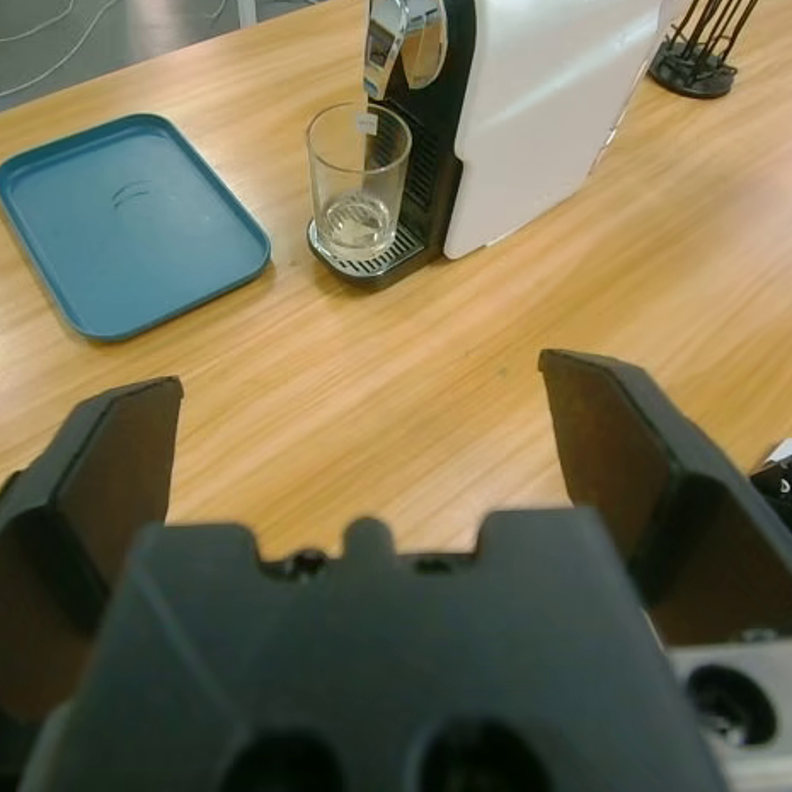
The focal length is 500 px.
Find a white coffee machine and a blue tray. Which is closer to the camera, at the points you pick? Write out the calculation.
White coffee machine: pixel (510, 72), depth ≈ 29.8 cm
Blue tray: pixel (132, 230), depth ≈ 43.3 cm
Comparison: 29.8 < 43.3
Answer: white coffee machine
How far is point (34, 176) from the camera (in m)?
0.456
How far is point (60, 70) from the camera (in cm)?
174.4
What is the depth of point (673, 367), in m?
0.399
